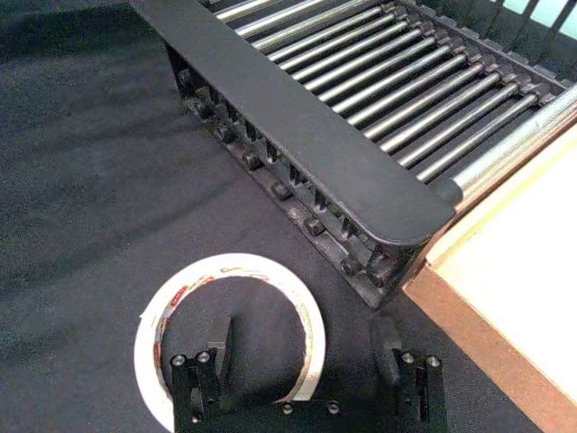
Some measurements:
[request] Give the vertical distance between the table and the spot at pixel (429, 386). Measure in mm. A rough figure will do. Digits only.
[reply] 46
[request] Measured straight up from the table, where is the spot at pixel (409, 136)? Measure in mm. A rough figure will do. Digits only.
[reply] 15
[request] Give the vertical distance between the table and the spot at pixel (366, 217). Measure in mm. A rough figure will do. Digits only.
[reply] 88
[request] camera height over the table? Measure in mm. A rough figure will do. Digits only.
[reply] 186
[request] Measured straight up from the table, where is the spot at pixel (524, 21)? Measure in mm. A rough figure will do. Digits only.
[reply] 47
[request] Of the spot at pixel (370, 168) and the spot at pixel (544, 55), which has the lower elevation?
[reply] spot at pixel (544, 55)
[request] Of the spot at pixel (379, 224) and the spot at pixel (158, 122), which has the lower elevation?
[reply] spot at pixel (158, 122)
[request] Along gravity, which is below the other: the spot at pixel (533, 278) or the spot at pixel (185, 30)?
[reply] spot at pixel (533, 278)
